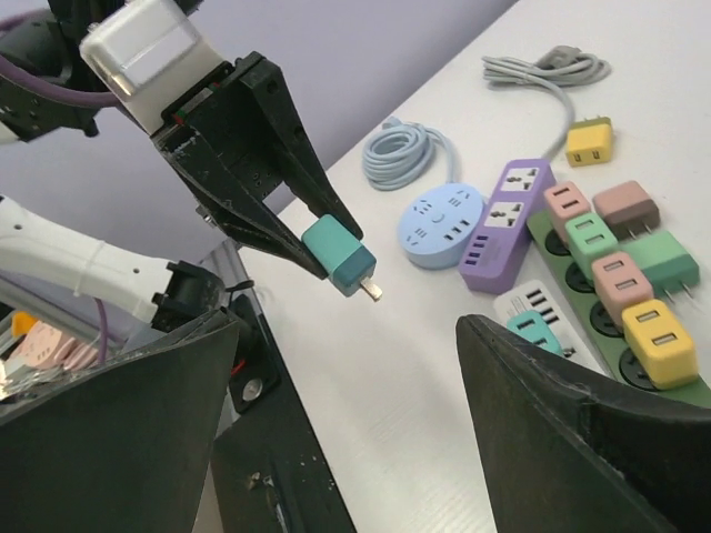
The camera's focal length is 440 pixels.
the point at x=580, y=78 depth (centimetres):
54.0
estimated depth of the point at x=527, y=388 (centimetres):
9.1
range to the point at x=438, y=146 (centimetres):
63.8
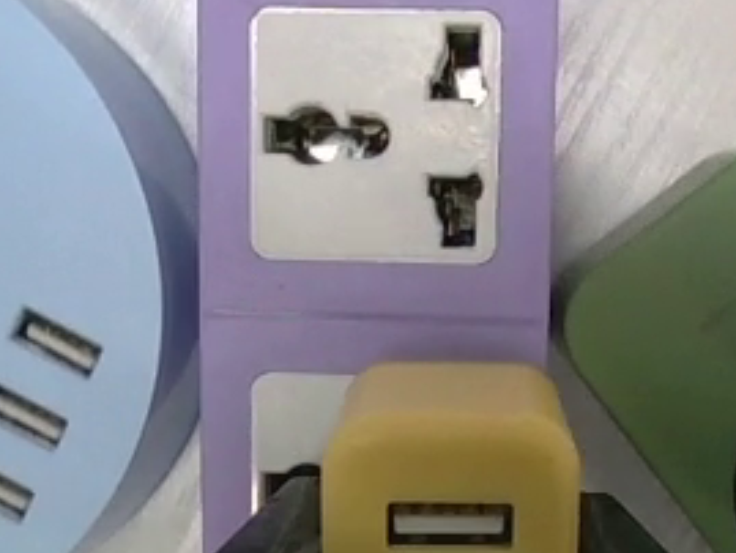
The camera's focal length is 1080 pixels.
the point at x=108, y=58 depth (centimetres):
17.0
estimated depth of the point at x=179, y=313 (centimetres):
16.1
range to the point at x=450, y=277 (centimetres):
14.7
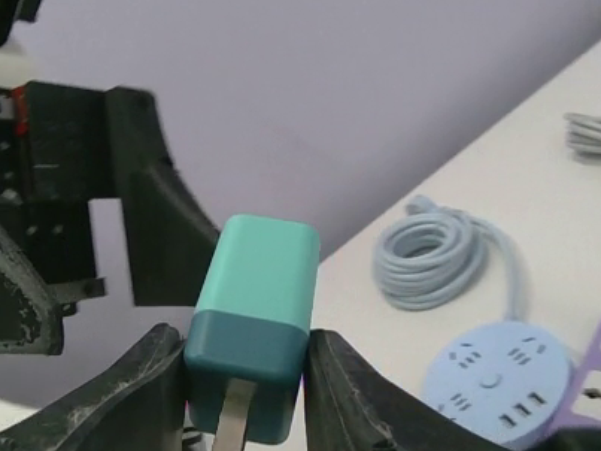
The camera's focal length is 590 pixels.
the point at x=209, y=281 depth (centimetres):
13.7
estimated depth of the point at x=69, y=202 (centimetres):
25.0
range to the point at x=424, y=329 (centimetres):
54.5
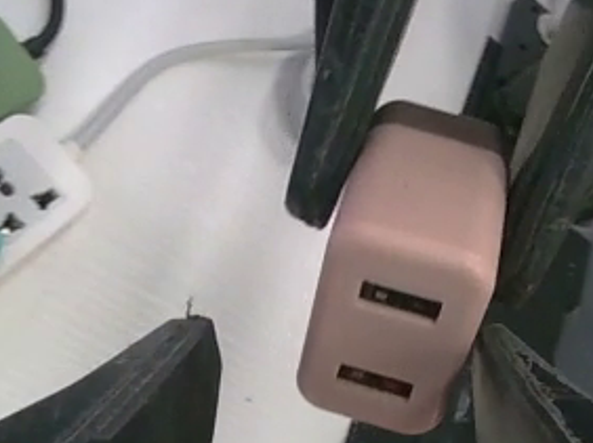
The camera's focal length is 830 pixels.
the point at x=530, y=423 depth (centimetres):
9.3
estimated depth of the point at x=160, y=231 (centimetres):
40.6
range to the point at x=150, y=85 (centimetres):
42.5
